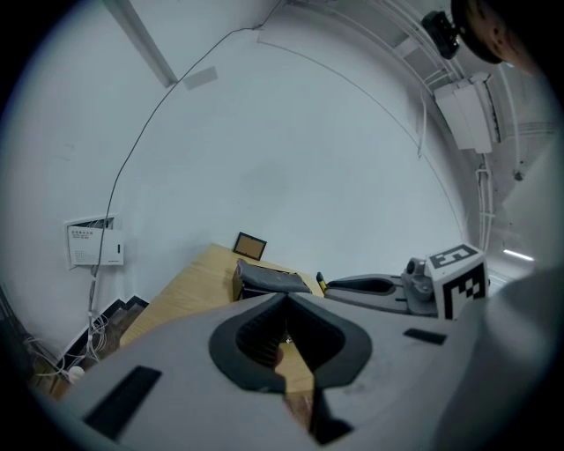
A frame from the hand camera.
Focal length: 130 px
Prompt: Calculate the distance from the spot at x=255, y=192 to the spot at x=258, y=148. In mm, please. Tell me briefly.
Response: Just about 230 millimetres.

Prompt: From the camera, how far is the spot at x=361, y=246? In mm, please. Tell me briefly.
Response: 830 millimetres.

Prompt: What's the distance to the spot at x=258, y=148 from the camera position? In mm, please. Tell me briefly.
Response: 615 millimetres, roughly.

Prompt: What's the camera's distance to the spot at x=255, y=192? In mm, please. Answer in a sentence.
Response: Its depth is about 649 millimetres.

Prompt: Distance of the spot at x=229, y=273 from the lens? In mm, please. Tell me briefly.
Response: 467 millimetres.

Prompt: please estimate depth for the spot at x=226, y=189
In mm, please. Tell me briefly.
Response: Roughly 621 millimetres.

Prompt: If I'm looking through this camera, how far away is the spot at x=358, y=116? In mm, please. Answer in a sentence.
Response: I'd estimate 675 millimetres.

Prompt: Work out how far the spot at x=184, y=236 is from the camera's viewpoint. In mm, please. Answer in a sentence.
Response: I'd say 615 millimetres.

